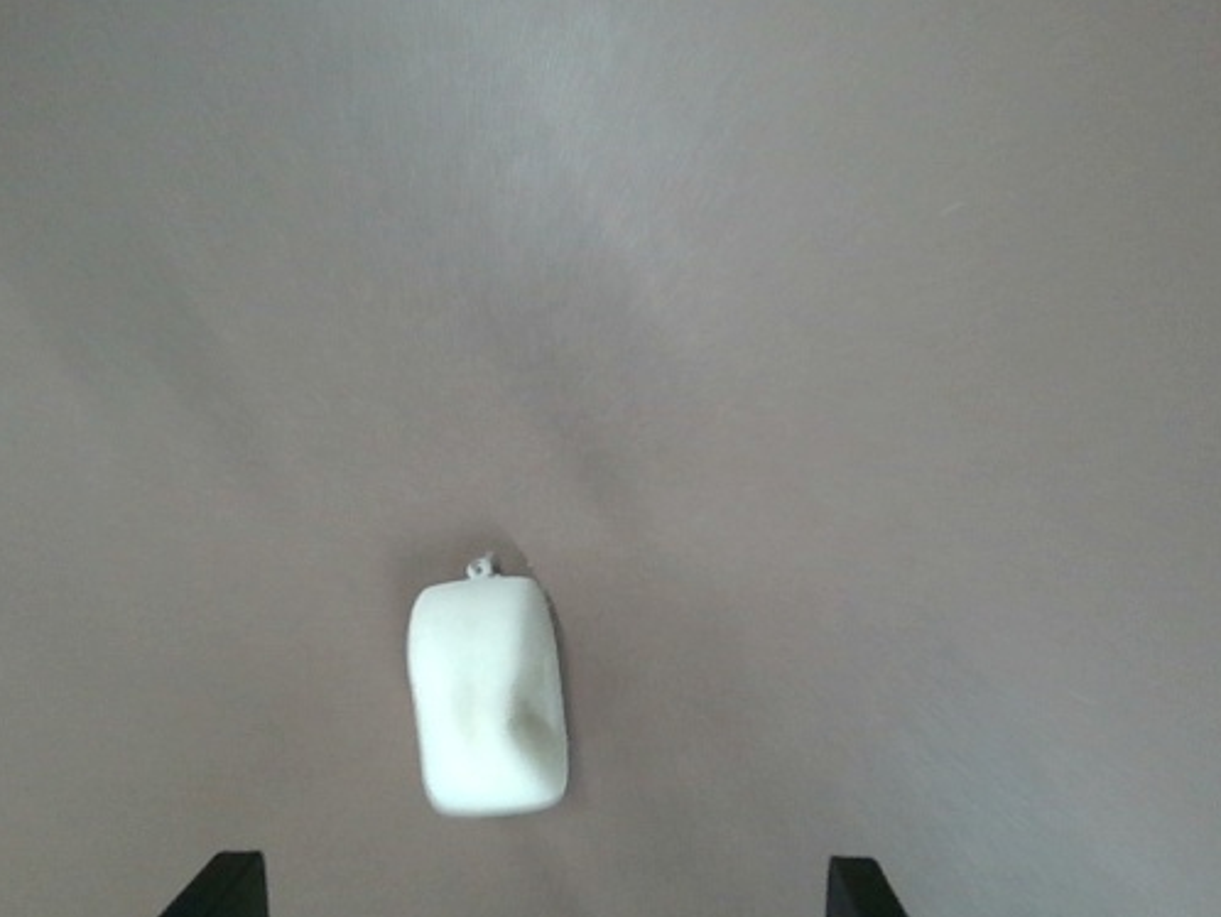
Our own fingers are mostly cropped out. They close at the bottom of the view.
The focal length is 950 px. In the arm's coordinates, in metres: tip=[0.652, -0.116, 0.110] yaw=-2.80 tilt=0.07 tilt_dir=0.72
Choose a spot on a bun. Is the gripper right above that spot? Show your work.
Bun: pixel (489, 697)
Going straight down, the gripper lands at: (597, 719)
Offset right in the picture ≈ -0.025 m
Offset up in the picture ≈ 0.016 m
Picture right, in the arm's axes = (cos(yaw), sin(yaw)) = (cos(-2.80), sin(-2.80)) = (-0.942, -0.335)
Picture up, in the arm's axes = (-sin(yaw), cos(yaw)) = (0.335, -0.942)
Move = offset right · picture right + offset up · picture up = -0.025 · (-0.942, -0.335) + 0.016 · (0.335, -0.942) = (0.029, -0.007) m
Goal = tip + move = (0.652, -0.116) + (0.029, -0.007) = (0.681, -0.123) m
Length of the move = √(0.029² + (-0.007)²) = 0.030 m
Lined up (within 0.02 m)? 0.030 ≥ 0.02, so no
